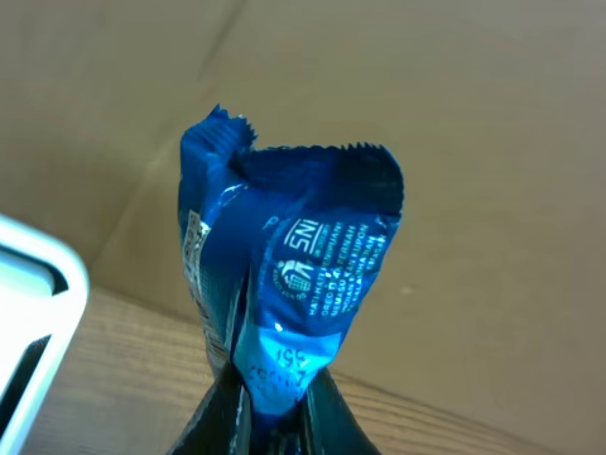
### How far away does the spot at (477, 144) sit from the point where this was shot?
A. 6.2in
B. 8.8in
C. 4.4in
B.

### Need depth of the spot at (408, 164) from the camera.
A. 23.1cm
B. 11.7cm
A.

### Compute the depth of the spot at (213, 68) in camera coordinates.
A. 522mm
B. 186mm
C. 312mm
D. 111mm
B.

